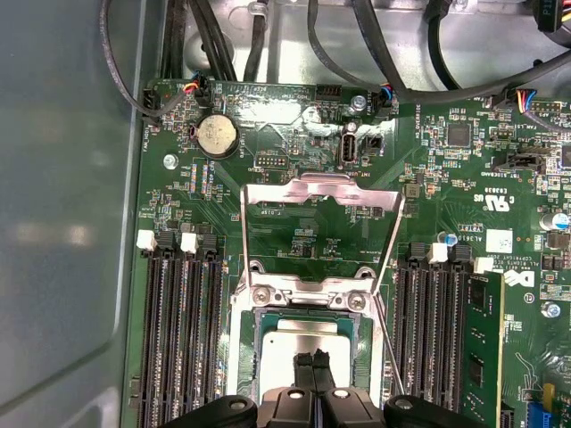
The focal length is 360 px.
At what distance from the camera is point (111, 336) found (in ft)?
0.55

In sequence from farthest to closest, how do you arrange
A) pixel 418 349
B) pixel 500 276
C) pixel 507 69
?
pixel 507 69 > pixel 418 349 > pixel 500 276

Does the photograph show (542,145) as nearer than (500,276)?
No

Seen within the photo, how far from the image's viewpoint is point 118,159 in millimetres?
166

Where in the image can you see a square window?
(313, 188)

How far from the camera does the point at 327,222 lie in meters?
0.18

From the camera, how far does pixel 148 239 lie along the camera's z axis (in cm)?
16.2

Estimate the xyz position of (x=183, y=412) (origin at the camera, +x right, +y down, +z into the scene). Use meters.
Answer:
(-0.050, 0.096, 0.174)

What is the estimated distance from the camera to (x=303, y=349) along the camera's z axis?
168 millimetres

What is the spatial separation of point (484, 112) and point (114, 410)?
240 mm

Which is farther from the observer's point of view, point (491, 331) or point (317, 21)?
point (317, 21)

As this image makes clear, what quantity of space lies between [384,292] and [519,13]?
0.574ft

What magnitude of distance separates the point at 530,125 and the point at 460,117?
3.6 centimetres

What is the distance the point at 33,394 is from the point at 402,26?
23.8 centimetres

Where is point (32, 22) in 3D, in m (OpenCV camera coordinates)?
(-0.079, -0.061, 0.109)

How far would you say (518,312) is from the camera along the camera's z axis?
6.88 inches

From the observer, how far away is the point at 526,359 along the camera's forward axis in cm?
17.4

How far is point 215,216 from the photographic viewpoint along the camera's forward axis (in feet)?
0.59
